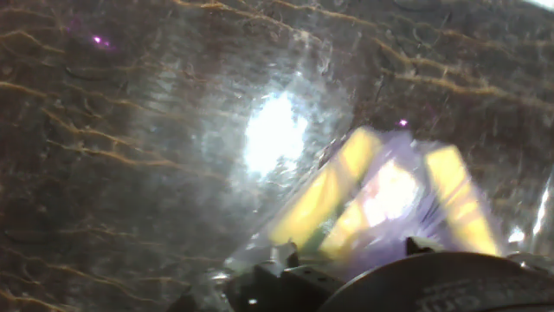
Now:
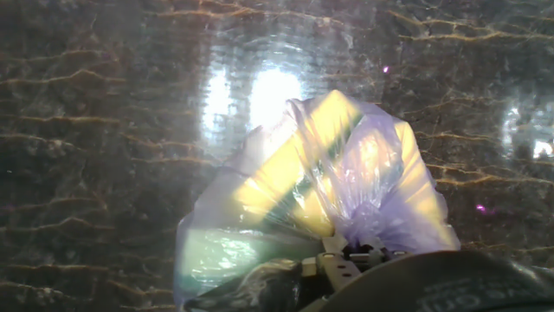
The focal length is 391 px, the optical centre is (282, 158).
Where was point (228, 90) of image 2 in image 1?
[177, 87]
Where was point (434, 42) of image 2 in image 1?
[418, 85]
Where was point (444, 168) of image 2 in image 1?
hidden
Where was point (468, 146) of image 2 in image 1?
hidden
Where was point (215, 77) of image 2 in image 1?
[165, 70]
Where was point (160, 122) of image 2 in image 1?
[90, 106]
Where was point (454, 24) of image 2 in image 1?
[445, 69]
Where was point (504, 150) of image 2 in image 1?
hidden
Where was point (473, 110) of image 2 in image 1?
hidden
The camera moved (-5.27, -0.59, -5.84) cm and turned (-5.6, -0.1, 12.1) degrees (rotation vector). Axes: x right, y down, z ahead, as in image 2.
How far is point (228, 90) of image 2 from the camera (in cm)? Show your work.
Same point in image 1: (177, 87)
Lens distortion: small
Without the rotation = (177, 87) rotated by (5.6, 0.1, -12.1) degrees = (159, 71)
Shift in x = 159 - 228 = -69 px
Pixels from centre = 159 - 282 = -123 px
Depth = (focal length * move right - pixels from centre * move ahead) / shift = (391 * (-5.27) - (-123) * (-5.84)) / (-69) = (-2060.57 - 718.32) / (-69) = -2778.89 / (-69) = 40.3 cm
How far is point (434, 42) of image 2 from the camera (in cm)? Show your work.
Same point in image 1: (418, 85)
Lens distortion: small
Without the rotation = (418, 85) rotated by (5.6, 0.1, -12.1) degrees = (400, 17)
Shift in x = 400 - 434 = -34 px
Pixels from centre = 400 - 282 = 118 px
Depth = (focal length * move right - pixels from centre * move ahead) / shift = (391 * (-5.27) - 118 * (-5.84)) / (-34) = (-2060.57 - (-689.12)) / (-34) = -1371.45 / (-34) = 40.3 cm
